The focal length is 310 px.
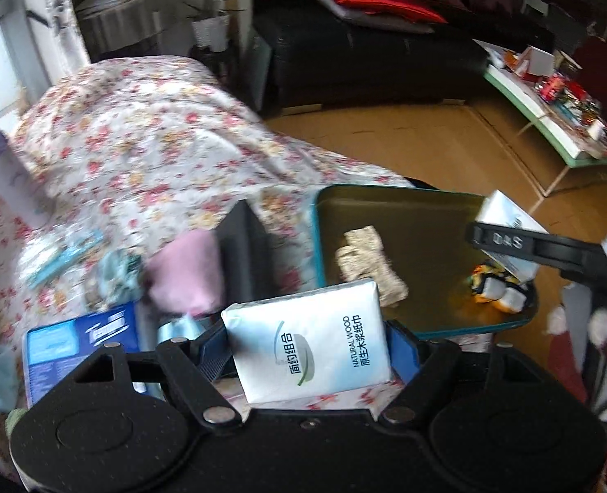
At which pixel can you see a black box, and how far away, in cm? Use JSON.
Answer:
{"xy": [242, 253], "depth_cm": 26.8}

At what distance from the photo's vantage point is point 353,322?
0.413 ft

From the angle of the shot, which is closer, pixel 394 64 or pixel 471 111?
pixel 394 64

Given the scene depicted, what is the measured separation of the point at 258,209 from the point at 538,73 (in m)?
1.419

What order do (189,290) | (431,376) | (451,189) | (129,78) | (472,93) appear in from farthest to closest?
(472,93) → (451,189) → (129,78) → (189,290) → (431,376)

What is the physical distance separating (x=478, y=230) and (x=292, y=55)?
2.980 ft

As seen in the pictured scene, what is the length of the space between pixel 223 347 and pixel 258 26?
1.173 metres

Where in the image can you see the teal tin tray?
[317,232]

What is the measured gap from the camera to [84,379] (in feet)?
0.226

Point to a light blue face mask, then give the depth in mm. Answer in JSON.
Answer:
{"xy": [177, 329], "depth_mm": 239}

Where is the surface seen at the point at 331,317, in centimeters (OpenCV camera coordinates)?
(1.2, 3.0, 12.7)

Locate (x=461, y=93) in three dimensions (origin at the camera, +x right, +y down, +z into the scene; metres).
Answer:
(0.736, -0.726, 1.172)

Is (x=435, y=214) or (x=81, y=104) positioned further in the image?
(x=81, y=104)

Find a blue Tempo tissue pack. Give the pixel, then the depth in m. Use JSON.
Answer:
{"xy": [78, 339], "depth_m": 0.214}

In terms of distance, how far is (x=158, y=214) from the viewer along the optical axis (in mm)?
349

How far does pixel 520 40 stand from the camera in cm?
150.4

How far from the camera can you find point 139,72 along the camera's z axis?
1.837 feet

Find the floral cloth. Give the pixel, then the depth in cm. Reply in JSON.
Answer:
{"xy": [144, 150], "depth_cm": 41.7}

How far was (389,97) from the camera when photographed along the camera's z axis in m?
1.124

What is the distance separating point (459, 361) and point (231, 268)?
22.5 cm

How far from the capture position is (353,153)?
0.993 m

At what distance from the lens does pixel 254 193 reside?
362mm

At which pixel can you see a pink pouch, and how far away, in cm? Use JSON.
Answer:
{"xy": [185, 269], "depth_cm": 26.2}
